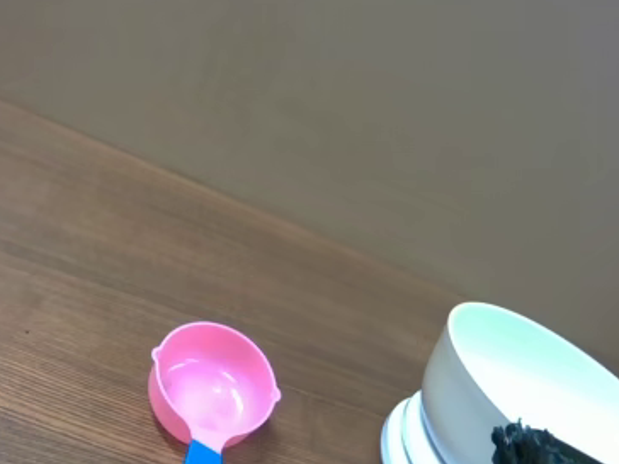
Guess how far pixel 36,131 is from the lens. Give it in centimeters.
The depth is 54 cm.
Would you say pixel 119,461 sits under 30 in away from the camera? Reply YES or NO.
YES
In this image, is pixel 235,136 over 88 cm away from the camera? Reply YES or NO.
NO
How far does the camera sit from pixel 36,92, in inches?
About 23 in.
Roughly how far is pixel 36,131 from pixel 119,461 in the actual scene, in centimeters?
Best guess: 39 cm.
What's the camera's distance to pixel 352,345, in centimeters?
Somewhere near 48 cm.
